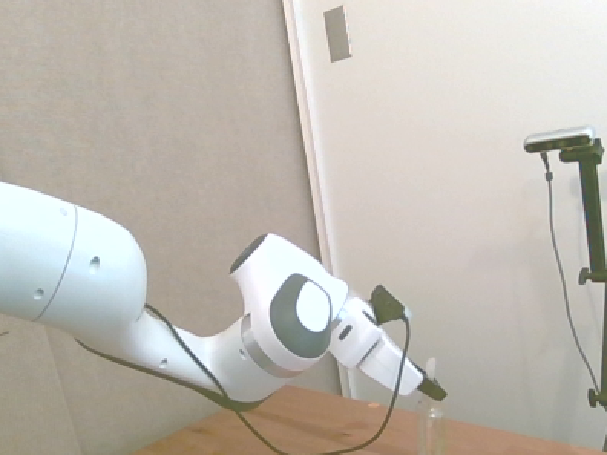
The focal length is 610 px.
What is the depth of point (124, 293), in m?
0.525
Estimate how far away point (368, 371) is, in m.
0.739
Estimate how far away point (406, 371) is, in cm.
74.6
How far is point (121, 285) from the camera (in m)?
0.519
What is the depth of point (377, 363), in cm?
73.7
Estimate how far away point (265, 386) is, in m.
0.697
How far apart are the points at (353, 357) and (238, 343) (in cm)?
14.0
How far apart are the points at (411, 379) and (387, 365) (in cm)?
3.7
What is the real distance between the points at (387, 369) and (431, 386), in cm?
14.0
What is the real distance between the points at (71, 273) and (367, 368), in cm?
35.8
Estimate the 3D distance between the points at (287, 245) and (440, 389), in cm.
30.5
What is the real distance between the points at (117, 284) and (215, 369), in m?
0.203
